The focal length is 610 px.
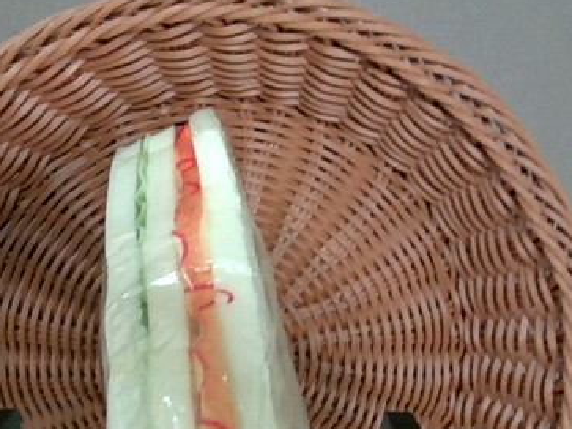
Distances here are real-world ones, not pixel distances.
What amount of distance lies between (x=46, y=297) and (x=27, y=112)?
85 millimetres

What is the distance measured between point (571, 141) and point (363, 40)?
132mm

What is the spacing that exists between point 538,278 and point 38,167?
20.9cm

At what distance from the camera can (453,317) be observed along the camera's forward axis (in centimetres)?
28.2

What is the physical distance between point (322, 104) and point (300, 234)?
0.06 metres

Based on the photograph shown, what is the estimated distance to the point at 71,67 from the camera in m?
0.22

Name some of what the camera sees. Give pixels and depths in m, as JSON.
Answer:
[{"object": "sandwich", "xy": [193, 360], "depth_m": 0.173}, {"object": "basket", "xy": [435, 235], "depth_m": 0.277}]

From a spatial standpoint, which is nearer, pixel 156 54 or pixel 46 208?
pixel 156 54

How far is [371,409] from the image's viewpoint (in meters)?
0.28

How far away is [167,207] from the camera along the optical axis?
8.25 inches

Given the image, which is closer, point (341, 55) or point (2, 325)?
point (341, 55)

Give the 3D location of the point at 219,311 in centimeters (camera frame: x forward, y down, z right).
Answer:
(18.4, 2.9, -2.0)

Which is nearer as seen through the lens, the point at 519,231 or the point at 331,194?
the point at 519,231

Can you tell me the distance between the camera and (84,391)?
0.27 metres

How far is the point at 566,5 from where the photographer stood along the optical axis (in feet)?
0.94

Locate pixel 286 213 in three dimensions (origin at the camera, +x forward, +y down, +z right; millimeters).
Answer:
(269, 0, 0)

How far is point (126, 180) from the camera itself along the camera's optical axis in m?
0.23

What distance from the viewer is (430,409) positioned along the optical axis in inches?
11.00
